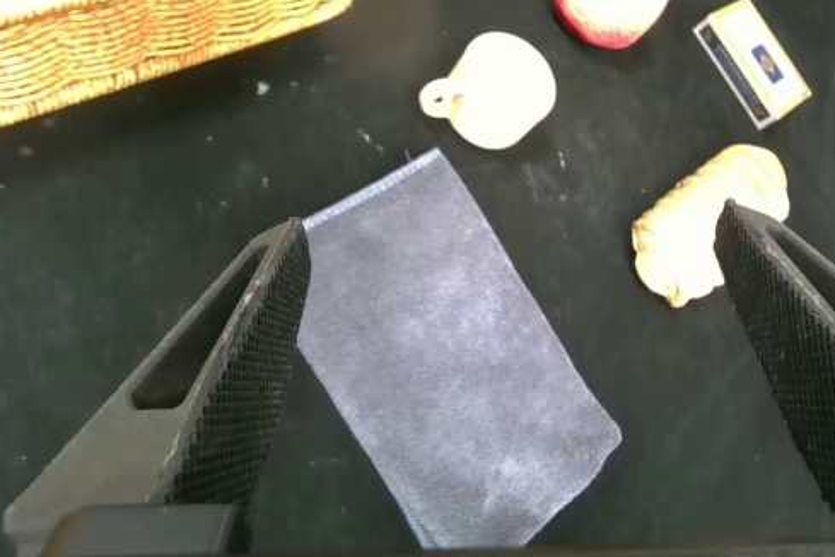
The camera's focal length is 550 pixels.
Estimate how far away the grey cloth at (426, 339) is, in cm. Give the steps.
Actual size ≈ 17.8 cm
Edge pixels: (340, 203), (543, 523)
Apparent size = √((543 − 340)² + (523 − 203)²) = 379 px
Depth = focal length × actual size / apparent size = 550 × 17.8 / 379 = 25.8 cm
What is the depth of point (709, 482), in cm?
31.3
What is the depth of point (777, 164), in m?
0.378
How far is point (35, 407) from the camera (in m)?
0.200
